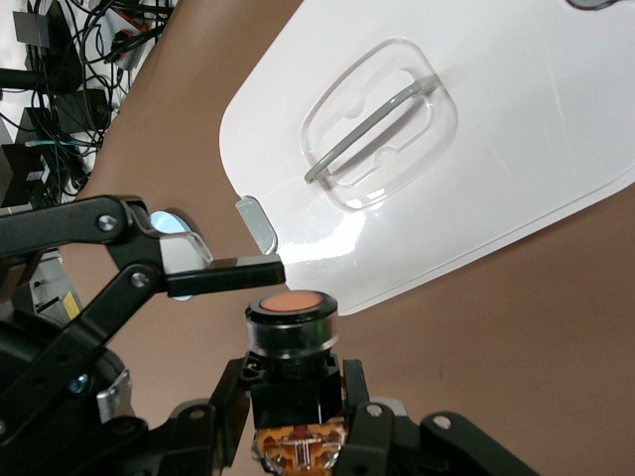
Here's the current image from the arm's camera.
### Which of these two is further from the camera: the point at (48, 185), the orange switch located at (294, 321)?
It's the point at (48, 185).

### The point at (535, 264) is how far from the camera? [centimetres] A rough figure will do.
I'd say 38 cm.

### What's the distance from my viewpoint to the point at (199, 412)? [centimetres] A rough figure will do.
Roughly 12 cm.

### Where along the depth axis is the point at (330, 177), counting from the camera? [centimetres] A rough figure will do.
Maybe 32 cm.

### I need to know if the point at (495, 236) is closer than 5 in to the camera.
Nope

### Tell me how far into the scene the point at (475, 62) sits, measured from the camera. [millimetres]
235 mm or so.

